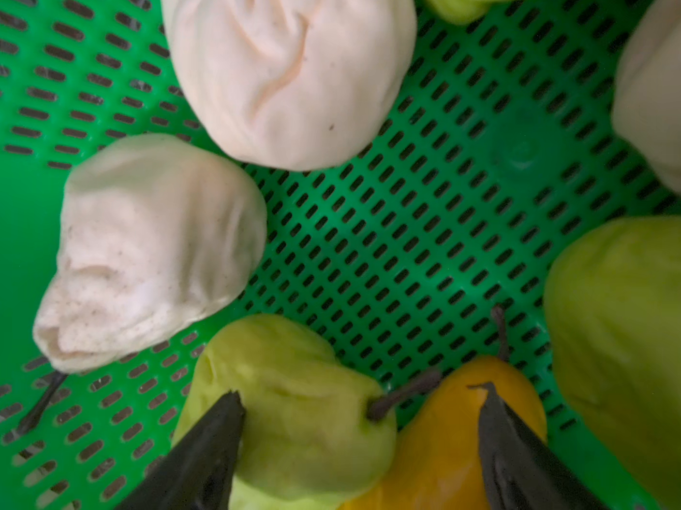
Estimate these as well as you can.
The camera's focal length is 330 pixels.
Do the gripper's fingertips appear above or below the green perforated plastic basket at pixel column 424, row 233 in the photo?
Below
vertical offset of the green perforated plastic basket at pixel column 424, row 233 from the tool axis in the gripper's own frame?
2.5 cm up
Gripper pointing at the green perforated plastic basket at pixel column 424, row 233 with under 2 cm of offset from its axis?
Nope
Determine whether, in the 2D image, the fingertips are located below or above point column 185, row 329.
Below
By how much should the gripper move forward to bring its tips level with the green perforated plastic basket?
5.3 cm
